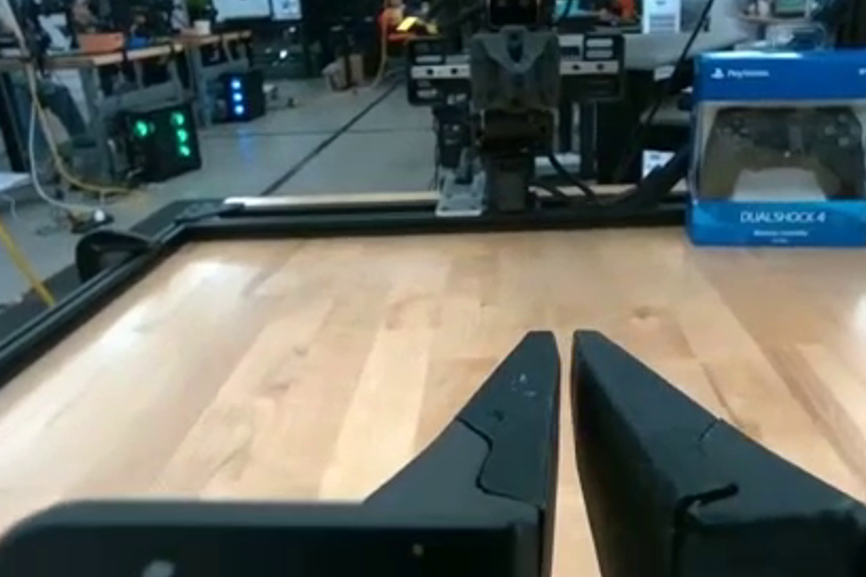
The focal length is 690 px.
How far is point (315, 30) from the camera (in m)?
5.90
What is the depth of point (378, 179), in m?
4.13
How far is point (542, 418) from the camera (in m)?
0.07
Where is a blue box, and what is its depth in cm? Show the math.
Pixel: (790, 107)
Edges: (792, 54), (792, 245)
Size in pixels = 245 − 54 = 191 px
Physical size ≈ 18.2 cm
Depth = focal length × physical size / size in pixels = 690 × 18.2 / 191 = 65.7 cm
